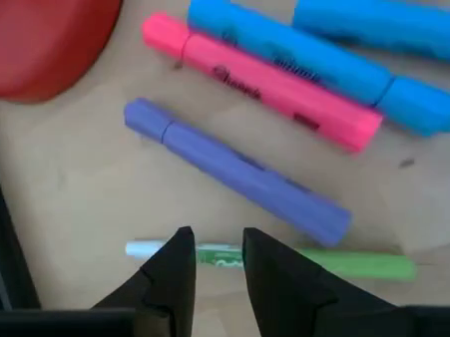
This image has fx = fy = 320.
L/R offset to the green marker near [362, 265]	Right by 2.7 in.
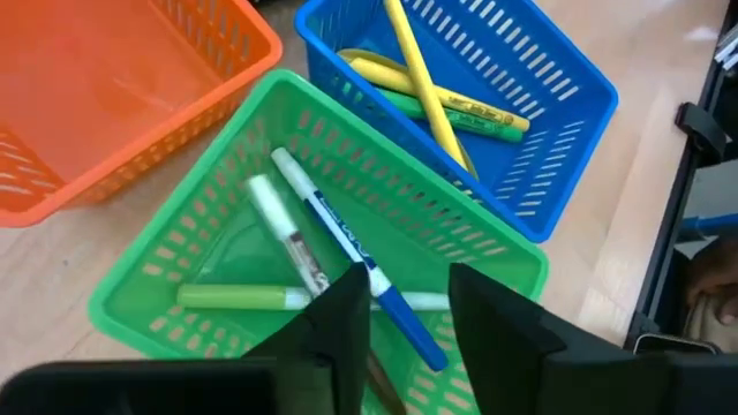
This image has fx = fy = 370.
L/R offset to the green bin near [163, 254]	Left by 3.5 in.
